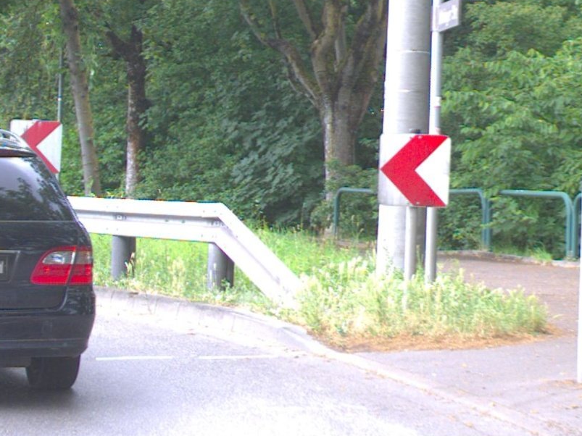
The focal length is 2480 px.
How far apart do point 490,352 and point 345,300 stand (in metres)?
1.60

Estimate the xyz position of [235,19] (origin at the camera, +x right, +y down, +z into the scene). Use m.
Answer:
(-0.96, -3.43, 43.35)

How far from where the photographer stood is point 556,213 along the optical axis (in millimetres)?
31796

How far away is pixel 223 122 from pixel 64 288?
3286 centimetres

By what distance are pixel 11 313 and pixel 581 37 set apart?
2473 centimetres

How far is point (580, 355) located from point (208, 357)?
240 cm

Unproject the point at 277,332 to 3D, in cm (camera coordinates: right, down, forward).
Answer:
(-9, 79, 1721)

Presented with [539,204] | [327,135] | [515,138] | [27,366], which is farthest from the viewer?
[327,135]

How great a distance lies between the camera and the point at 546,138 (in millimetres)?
33143

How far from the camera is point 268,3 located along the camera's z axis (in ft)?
134

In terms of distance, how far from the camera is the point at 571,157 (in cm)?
3293

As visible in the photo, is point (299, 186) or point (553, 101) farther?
point (299, 186)

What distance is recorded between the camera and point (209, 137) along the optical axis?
151ft

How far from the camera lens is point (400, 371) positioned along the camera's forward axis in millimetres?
14991

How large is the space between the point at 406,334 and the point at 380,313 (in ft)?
1.55

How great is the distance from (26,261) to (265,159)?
1204 inches

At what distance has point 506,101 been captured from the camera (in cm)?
3263

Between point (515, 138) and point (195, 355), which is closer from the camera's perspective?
point (195, 355)

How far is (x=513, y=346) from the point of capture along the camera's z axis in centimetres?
1614

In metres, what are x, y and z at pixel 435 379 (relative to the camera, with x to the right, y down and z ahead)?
(0.84, 0.95, 14.57)

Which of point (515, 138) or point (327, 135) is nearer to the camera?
point (515, 138)

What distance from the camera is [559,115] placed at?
33271 millimetres

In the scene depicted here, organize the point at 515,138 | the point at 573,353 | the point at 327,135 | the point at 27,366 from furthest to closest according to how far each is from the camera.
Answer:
the point at 327,135
the point at 515,138
the point at 573,353
the point at 27,366
